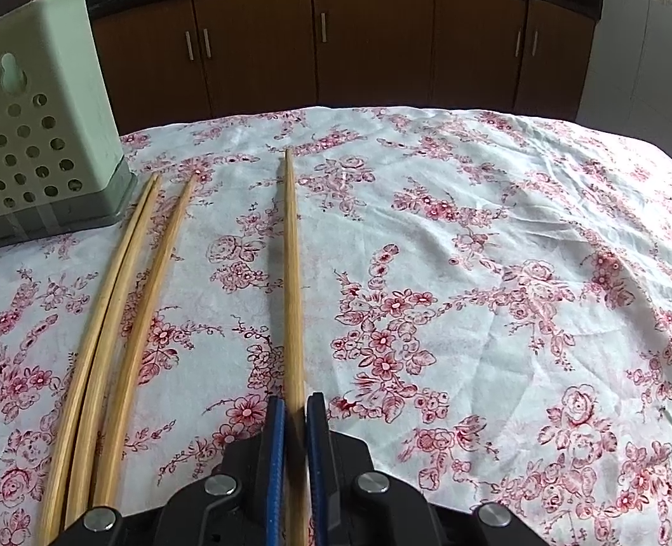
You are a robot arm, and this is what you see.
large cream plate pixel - not in view
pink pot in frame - no
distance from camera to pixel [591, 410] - 13 centimeters
